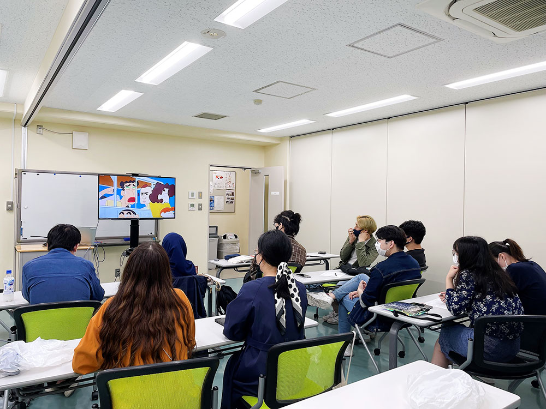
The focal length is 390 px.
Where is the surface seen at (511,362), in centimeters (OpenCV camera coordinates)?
(150, 100, 244)

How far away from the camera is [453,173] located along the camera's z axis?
4.85 metres

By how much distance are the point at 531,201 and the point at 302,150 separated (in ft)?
13.0

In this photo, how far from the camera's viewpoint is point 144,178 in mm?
6035

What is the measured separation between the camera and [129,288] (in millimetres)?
1678

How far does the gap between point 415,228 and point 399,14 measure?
2572 mm

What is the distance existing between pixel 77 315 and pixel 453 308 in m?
2.37

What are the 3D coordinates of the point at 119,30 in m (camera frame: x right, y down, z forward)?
(-1.13, -1.29, 2.86)

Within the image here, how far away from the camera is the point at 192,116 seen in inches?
230

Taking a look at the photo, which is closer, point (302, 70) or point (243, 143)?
point (302, 70)

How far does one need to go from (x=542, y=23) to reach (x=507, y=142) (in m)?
2.16

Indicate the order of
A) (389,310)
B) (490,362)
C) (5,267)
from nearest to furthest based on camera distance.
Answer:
(490,362)
(389,310)
(5,267)

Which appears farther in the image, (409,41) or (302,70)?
(302,70)

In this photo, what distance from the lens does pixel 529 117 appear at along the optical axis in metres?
4.16

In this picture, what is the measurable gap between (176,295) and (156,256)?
21cm

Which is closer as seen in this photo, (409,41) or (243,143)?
(409,41)

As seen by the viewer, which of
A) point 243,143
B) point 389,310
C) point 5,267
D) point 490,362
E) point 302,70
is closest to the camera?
point 490,362

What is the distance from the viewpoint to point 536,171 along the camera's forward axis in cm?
409

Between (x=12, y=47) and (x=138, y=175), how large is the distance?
281 centimetres

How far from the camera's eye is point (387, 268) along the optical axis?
3.21 m

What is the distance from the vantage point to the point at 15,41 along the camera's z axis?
3.34 m

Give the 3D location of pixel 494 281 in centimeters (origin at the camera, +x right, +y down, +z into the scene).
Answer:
(141, 49, 246)

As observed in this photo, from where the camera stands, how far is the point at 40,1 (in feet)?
8.94
